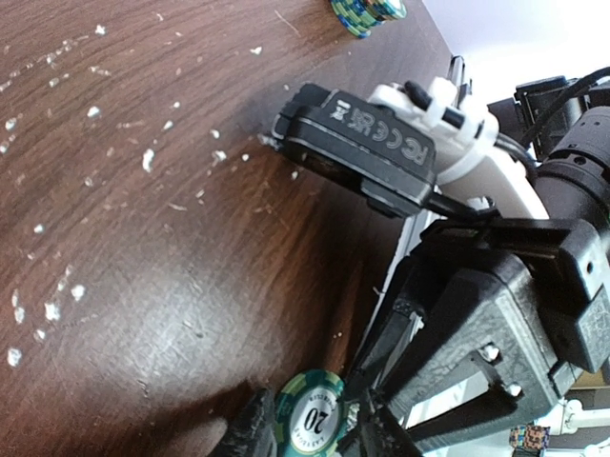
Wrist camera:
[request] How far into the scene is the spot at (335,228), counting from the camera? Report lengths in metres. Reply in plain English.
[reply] The camera is separated from the spot at (335,228) by 0.134 m.
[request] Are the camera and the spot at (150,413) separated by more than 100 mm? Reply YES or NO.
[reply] NO
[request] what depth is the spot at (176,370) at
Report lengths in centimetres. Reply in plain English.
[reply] Measured from the camera, the spot at (176,370) is 7.7 cm away.
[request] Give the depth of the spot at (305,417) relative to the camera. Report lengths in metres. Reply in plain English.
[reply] The spot at (305,417) is at a depth of 0.103 m.
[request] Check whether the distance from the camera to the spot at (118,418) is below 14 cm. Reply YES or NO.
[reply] YES
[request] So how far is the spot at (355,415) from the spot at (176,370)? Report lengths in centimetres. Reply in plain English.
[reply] The vector from the spot at (355,415) to the spot at (176,370) has a length of 8.2 cm.
